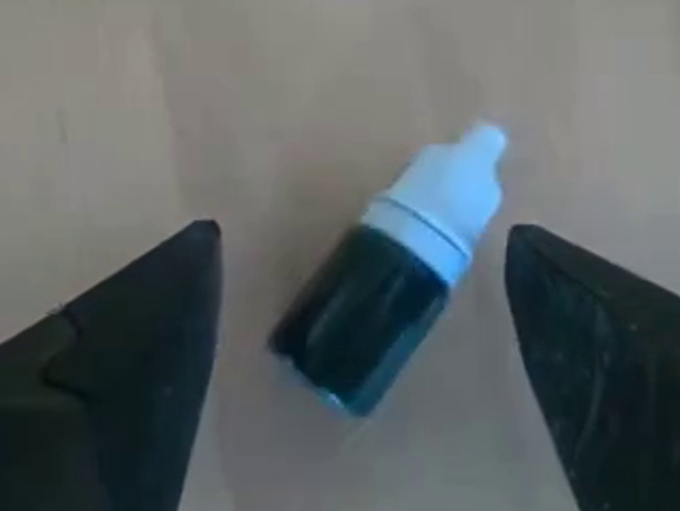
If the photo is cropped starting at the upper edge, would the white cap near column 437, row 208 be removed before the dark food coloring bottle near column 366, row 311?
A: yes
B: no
A
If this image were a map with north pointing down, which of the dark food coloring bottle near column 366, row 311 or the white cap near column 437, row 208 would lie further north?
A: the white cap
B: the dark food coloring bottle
B
